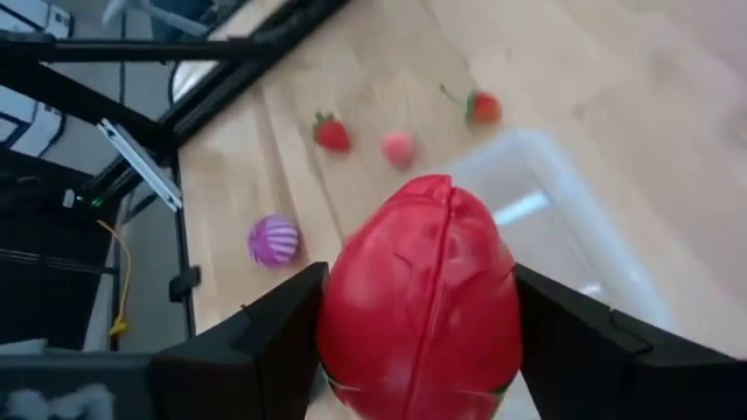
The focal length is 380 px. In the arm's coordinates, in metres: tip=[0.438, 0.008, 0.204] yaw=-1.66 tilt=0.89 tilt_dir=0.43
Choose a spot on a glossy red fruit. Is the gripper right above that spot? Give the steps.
Glossy red fruit: at (421, 300)
Spot straight below the gripper: (411, 275)
Gap right in the picture ≈ 0.018 m
Gap up in the picture ≈ -0.013 m
Picture right, in the arm's axes = (cos(yaw), sin(yaw)) = (cos(-1.66), sin(-1.66)) = (-0.089, -0.996)
Picture up, in the arm's axes = (-sin(yaw), cos(yaw)) = (0.996, -0.089)
Move = gap right × picture right + gap up × picture up = 0.018 × (-0.089, -0.996) + (-0.013) × (0.996, -0.089) = (-0.015, -0.017) m
Target = tip + move = (0.438, 0.008) + (-0.015, -0.017) = (0.423, -0.009) m
Distance to move = √((-0.015)² + (-0.017)²) = 0.023 m
Lined up (within 0.02 m)? 0.023 ≥ 0.02, so no
